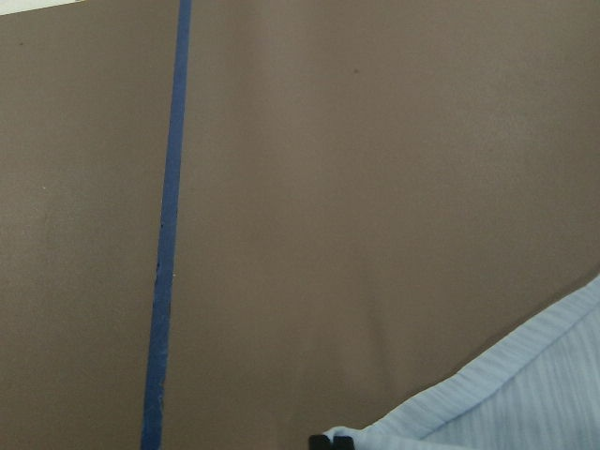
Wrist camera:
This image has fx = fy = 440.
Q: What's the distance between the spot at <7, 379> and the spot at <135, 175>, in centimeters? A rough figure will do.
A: 13
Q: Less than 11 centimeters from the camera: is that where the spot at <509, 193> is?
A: no
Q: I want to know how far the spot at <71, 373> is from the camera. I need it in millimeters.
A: 227
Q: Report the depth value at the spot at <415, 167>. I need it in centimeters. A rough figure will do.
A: 25
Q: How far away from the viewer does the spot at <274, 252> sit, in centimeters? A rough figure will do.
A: 24
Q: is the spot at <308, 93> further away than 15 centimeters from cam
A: yes
